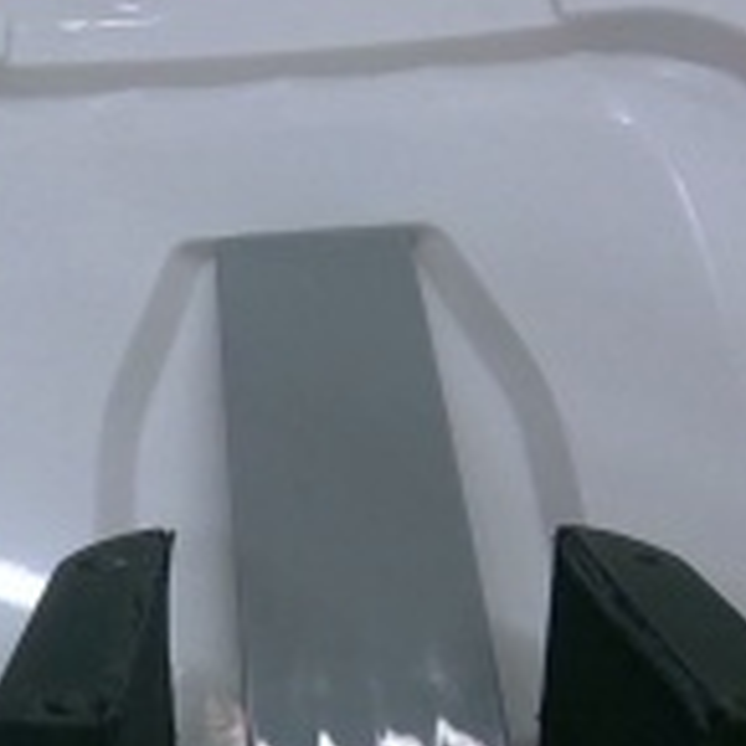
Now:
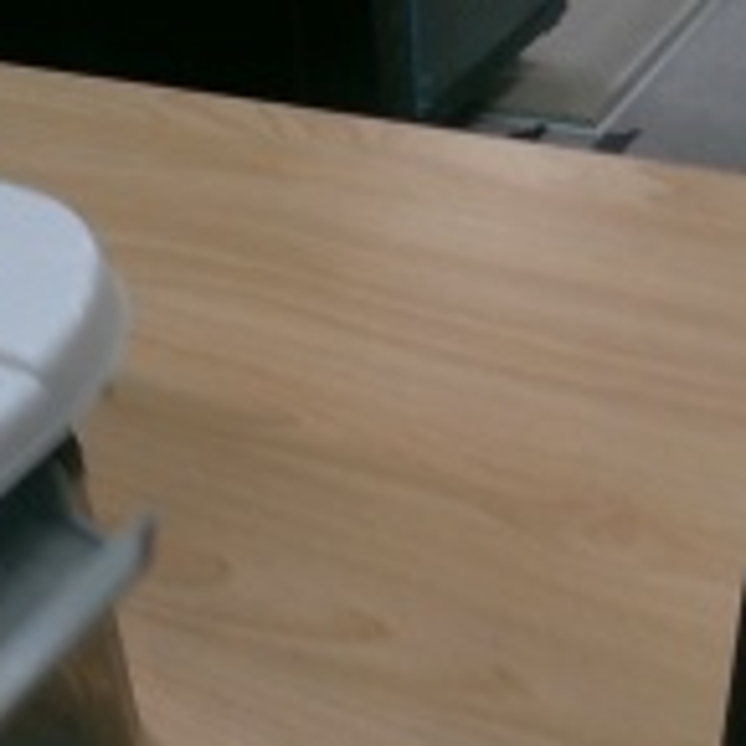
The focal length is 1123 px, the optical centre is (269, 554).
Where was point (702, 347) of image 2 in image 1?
out of view
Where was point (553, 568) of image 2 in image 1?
out of view
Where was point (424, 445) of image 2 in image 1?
out of view
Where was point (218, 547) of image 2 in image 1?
out of view
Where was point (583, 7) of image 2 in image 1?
out of view
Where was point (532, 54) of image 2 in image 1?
out of view
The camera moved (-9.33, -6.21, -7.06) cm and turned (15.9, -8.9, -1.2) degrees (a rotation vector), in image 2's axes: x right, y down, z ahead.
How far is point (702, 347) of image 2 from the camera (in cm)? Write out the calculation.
Same point in image 1: out of view, so can't triangulate
Depth ≈ 34.6 cm
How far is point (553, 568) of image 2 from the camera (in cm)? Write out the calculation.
Same point in image 1: out of view, so can't triangulate
Depth ≈ 29.3 cm
